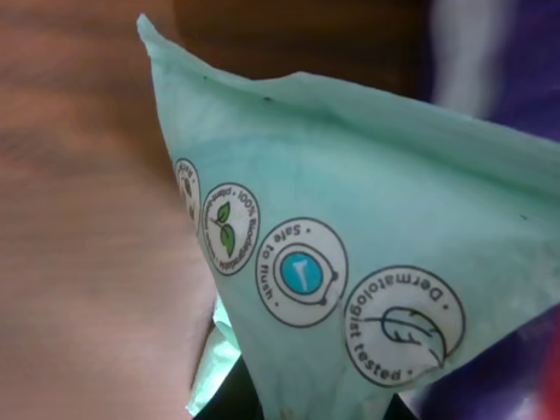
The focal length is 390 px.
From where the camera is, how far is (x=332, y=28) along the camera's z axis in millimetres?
88

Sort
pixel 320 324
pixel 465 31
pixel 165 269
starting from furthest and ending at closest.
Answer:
pixel 165 269, pixel 465 31, pixel 320 324

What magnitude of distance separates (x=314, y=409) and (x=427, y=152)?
0.052 metres

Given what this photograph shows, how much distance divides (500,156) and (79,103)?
0.312 feet

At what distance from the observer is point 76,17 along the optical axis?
0.089 metres

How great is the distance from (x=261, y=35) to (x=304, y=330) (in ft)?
0.212

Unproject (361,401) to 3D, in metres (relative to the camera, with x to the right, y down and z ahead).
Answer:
(0.013, 0.030, 0.060)

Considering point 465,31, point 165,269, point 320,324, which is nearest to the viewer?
point 320,324

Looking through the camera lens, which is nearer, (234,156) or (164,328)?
(234,156)

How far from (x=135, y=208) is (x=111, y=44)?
0.040 meters

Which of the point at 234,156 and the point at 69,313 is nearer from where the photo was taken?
the point at 234,156

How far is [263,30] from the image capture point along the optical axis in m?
0.089

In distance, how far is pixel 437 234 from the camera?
2.99 inches

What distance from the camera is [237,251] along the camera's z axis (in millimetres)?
77

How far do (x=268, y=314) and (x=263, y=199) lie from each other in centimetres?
2.2

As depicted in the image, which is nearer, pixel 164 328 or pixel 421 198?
pixel 421 198

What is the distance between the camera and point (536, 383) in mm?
132

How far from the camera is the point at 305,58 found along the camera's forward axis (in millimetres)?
91

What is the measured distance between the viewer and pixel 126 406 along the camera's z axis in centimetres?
13.6

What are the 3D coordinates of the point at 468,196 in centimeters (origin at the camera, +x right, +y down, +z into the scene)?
(3.8, -0.3, 7.7)

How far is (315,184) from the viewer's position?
0.077 m

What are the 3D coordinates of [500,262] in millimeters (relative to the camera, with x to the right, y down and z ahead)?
(45, 11, 77)

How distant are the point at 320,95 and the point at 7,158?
0.081 metres
